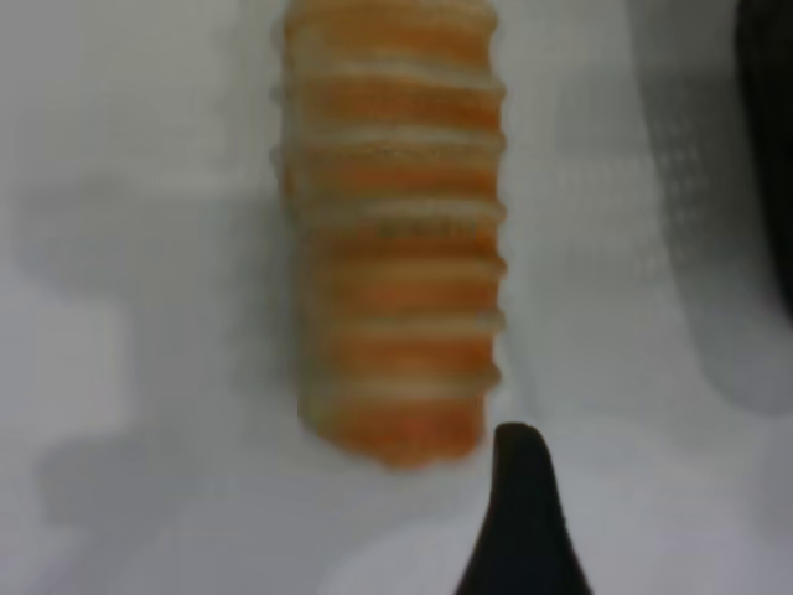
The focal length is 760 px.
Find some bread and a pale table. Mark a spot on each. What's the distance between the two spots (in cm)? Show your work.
Bread: at (394, 237), depth ≈ 20.7 cm
Pale table: at (138, 311), depth ≈ 22.7 cm
Difference across the image ≈ 7.9 cm
Depth difference = 22.7 - 20.7 = 2.0 cm
Straight-line distance = sqrt(difference across the image^2 + depth difference^2) = sqrt(7.9^2 + 2.0^2) = 8.1 cm
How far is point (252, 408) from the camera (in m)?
0.236
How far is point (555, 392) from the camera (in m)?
0.263
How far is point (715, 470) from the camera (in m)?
0.280
